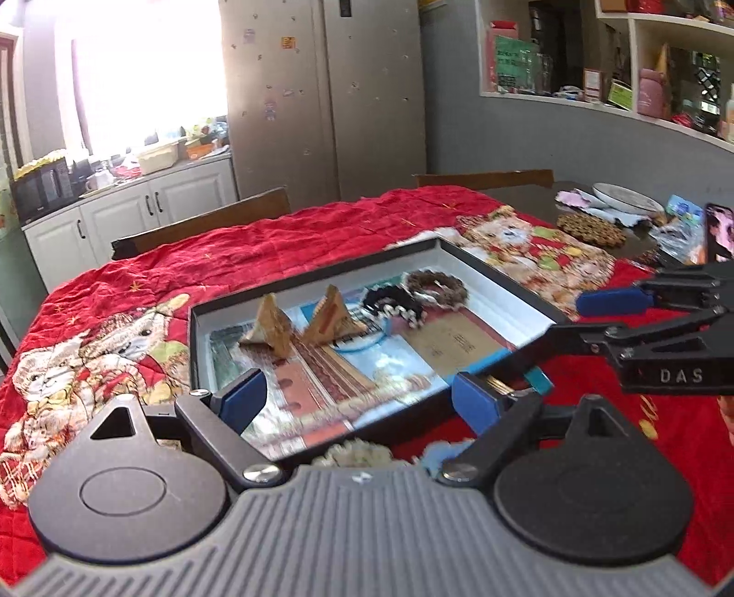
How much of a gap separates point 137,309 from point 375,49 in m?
1.430

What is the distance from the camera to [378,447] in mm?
203

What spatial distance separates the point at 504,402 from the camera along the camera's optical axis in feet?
0.330

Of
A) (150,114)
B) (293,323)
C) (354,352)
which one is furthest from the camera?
(150,114)

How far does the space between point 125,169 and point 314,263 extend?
1708 mm

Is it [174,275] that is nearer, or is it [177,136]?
[174,275]

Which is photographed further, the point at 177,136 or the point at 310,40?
the point at 177,136

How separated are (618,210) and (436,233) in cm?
51.3

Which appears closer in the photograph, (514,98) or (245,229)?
(245,229)

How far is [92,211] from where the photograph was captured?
4.461 ft

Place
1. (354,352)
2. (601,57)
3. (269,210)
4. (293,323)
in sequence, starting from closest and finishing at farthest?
(354,352) → (293,323) → (269,210) → (601,57)

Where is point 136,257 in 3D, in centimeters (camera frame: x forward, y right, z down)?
(52.9, -41.8, -6.3)

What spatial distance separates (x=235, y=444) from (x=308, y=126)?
146.2cm

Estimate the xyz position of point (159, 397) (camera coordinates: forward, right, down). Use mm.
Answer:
(272, -193, 100)

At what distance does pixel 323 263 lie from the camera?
467 millimetres

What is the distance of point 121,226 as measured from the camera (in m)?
1.467

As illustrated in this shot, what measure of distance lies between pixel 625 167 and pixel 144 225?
2078 mm

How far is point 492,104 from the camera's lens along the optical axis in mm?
1159

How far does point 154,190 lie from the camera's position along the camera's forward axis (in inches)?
58.12

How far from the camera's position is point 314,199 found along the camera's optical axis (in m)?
1.471

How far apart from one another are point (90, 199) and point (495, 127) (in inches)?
78.23

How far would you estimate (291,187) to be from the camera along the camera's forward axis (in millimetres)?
1412

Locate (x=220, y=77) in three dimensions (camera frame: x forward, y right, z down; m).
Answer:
(1.142, -0.598, -0.903)
